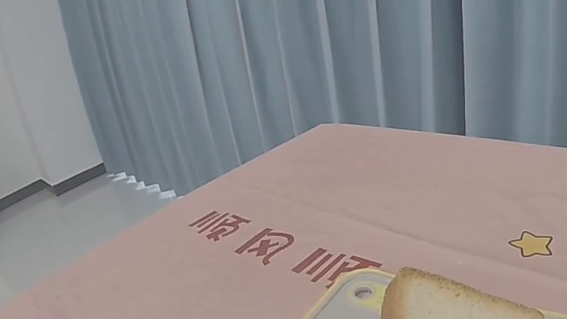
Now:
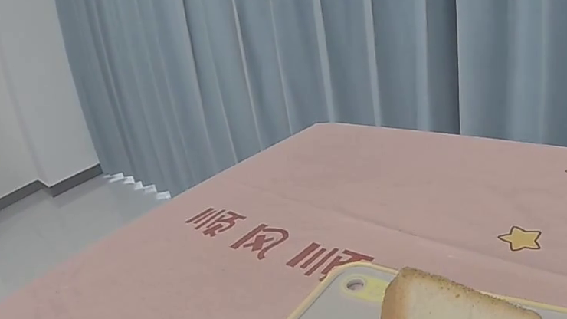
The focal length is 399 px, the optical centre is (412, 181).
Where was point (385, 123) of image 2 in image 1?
[389, 123]
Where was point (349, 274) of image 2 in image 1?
[356, 281]
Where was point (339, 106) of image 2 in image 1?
[343, 107]
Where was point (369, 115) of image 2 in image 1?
[374, 115]
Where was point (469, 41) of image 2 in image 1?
[474, 40]
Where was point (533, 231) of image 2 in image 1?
[544, 236]
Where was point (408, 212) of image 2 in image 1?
[416, 216]
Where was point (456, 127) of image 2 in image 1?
[462, 128]
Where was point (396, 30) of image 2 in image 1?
[401, 29]
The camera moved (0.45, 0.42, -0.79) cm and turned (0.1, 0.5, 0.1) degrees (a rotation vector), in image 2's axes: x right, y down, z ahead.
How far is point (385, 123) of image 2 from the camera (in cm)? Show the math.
Match in image 1: (389, 123)
Lens distortion: small
Without the rotation = (389, 123) rotated by (-0.1, -0.5, -0.1) degrees = (385, 124)
Disparity in y = 124 − 123 = 1 px, too small to triangulate
Estimated depth ≈ 120.7 cm
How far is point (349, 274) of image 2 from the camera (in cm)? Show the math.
Match in image 1: (356, 281)
Lens distortion: small
Without the rotation = (356, 281) rotated by (-0.1, -0.5, -0.1) degrees = (353, 282)
Disparity in y = 282 − 274 = 8 px, too small to triangulate
Estimated depth ≈ 30.4 cm
